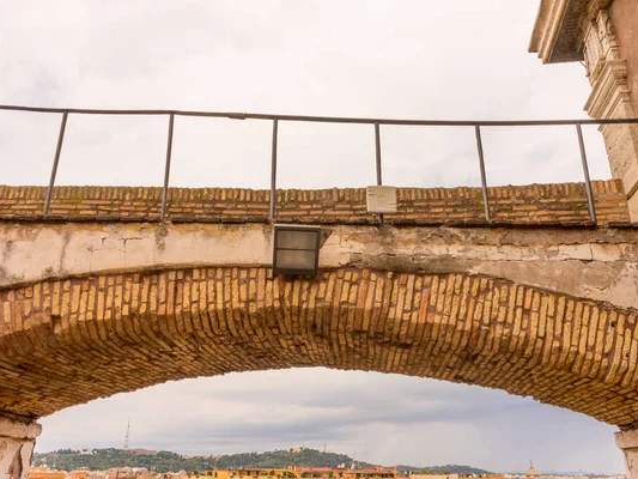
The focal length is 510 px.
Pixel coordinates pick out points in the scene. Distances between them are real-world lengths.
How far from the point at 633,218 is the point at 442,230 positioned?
163 inches

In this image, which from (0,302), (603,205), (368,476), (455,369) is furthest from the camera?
(368,476)

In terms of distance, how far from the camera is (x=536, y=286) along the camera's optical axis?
4.15 m

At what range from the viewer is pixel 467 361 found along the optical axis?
15.5 feet

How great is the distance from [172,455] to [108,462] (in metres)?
7.06

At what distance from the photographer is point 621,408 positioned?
4816 mm

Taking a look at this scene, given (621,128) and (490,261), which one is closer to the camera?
(490,261)

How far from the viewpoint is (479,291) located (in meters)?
4.14

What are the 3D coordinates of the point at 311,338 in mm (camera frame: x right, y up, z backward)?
(-66, -909, -4714)

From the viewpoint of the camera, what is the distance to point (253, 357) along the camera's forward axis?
5526 millimetres

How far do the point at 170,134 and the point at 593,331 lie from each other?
13.3 feet

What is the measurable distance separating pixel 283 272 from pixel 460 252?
149cm

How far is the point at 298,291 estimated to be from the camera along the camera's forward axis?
416 cm

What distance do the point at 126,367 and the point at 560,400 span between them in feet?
14.8

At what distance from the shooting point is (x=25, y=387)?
16.9 ft

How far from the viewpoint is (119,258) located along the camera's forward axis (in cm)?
426

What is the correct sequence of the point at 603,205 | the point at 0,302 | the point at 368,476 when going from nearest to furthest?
the point at 0,302 → the point at 603,205 → the point at 368,476

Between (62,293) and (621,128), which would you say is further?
(621,128)

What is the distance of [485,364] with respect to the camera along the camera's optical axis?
15.4 ft

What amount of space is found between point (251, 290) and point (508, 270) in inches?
82.9

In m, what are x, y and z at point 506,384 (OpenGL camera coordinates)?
(1.96, -1.51, -5.34)

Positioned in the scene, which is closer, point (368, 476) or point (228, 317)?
point (228, 317)

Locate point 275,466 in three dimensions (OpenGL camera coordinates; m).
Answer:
(-3.91, -20.57, -46.41)
